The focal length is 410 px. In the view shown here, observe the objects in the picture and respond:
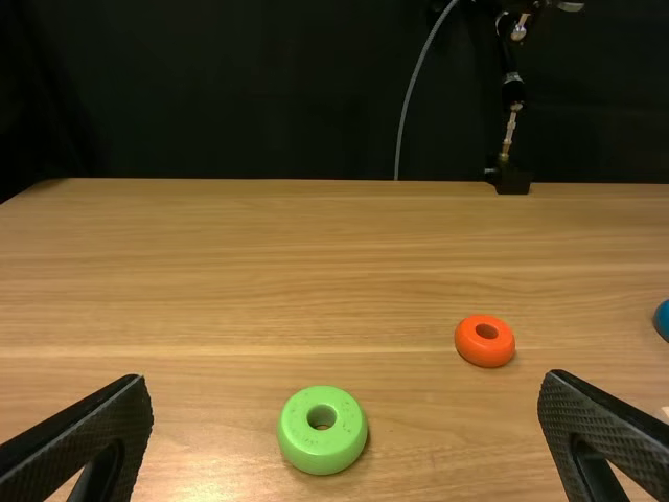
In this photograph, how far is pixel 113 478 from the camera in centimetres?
6.8

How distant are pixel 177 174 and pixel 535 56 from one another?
2.011ft

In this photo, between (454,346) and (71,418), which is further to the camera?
(454,346)

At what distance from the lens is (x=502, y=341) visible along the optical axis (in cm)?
29.4

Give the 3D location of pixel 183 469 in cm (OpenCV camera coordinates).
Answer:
(-8.6, 12.3, 22.7)

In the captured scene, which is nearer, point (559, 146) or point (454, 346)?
point (454, 346)

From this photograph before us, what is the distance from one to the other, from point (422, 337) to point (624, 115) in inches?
24.56

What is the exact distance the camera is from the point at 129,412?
7.3 cm

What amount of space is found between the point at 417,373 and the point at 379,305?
3.14 inches

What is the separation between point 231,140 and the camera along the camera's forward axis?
0.673m

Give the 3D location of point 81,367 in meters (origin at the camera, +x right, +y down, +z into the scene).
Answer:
(-0.183, 0.085, 0.288)

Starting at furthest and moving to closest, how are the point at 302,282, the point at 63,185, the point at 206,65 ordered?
the point at 206,65 → the point at 63,185 → the point at 302,282

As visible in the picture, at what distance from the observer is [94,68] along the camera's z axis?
0.609 meters

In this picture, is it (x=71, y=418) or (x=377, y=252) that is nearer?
(x=71, y=418)

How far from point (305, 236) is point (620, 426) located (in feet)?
1.335

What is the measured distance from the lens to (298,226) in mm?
482

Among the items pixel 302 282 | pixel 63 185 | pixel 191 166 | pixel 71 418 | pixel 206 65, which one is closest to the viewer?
pixel 71 418

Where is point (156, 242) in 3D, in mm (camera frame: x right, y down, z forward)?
(-197, -7, 442)

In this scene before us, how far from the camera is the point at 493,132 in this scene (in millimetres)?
676

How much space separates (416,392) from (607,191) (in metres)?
0.508

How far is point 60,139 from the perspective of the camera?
2.139 feet

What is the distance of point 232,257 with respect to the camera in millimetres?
419

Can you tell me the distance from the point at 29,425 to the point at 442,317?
298 millimetres
